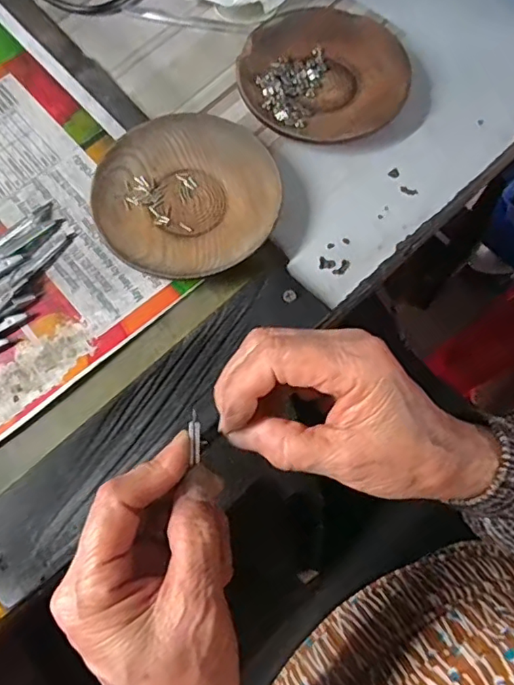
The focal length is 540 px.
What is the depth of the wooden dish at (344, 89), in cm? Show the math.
Endpoints: (236, 75), (411, 75)
Actual span ≈ 12.3 cm
Apparent span = 411 - 236 = 175 px
Depth = focal length * actual span / apparent span = 540 * 12.3 / 175 = 38.0 cm
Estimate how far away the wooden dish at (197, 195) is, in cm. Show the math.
Endpoints: (90, 195), (283, 195)
Actual span ≈ 12.2 cm
Apparent span = 283 - 90 = 193 px
Depth = focal length * actual span / apparent span = 540 * 12.2 / 193 = 34.1 cm
